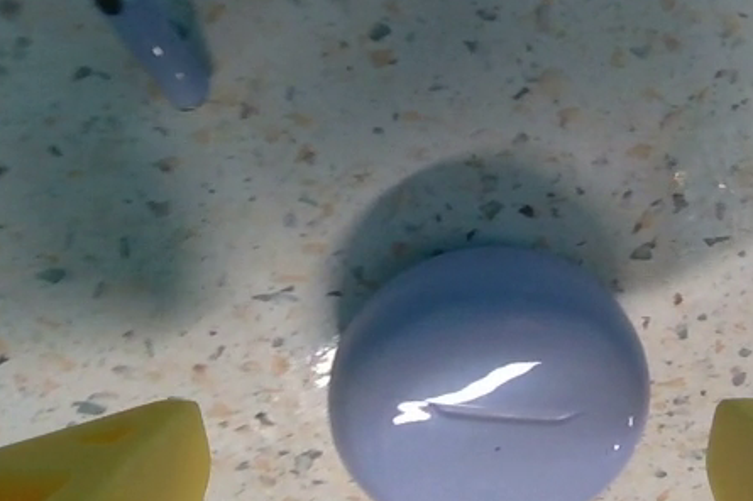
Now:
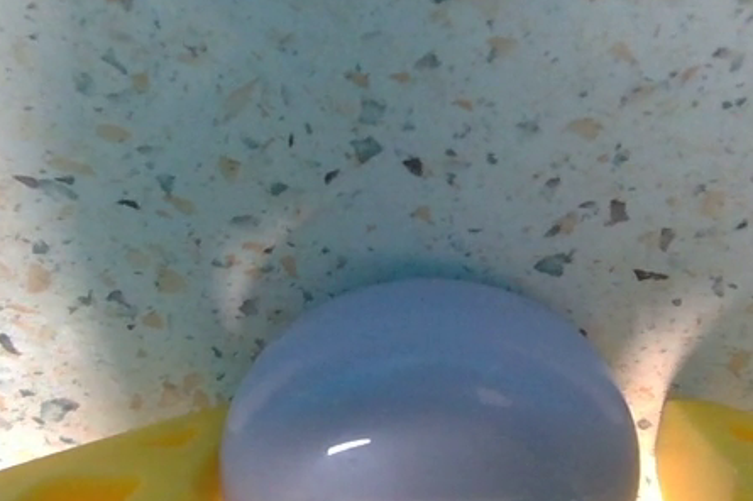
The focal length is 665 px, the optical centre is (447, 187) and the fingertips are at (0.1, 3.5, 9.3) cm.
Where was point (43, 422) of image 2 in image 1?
[298, 472]
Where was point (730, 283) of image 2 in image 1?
out of view
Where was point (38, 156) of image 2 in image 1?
[267, 278]
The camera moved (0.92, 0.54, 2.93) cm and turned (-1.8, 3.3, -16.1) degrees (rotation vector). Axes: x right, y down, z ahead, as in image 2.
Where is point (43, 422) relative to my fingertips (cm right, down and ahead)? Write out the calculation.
Match in image 1: (298, 472)
Lens distortion: small
With the camera's turn undone = (298, 472) rotated by (1.8, -3.3, 16.1) degrees = (188, 395)
Shift in x = 188 - 43 = 145 px
Pixels from centre = 188 - 447 = -259 px
Depth = (focal length × move right - pixels from centre × move ahead) / shift = (665 × 0.92 - (-259) × 2.93) / 145 = (611.8 - (-758.87)) / 145 = 1370.67 / 145 = 9.5 cm
Right of the camera = (x - centre x) × depth / focal length = (43 - 447) × 9.5 / 665 = -5.8 cm
Down from the camera = (y - centre y) × depth / focal length = (422 - 187) × 9.5 / 665 = 3.4 cm
From the fingertips = (right, down, depth) - fingertips = (-5.8, 3.4, 9.5) - (0.1, 3.5, 9.3) = (-5.9, -0.1, 0.2) cm
Is that point where the fingertips would close? no
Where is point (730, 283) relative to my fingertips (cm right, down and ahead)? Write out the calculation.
Match in image 1: out of view, so can't triangulate
Depth ≈ 8.2 cm
Right of the camera = (x - centre x) × depth / focal length = (730 - 447) × 8.2 / 665 = 3.5 cm
Down from the camera = (y - centre y) × depth / focal length = (283 - 187) × 8.2 / 665 = 1.2 cm
From the fingertips = (right, down, depth) - fingertips = (3.5, 1.2, 8.2) - (0.1, 3.5, 9.3) = (3.4, -2.3, -1.1) cm
Is that point where the fingertips would close? no
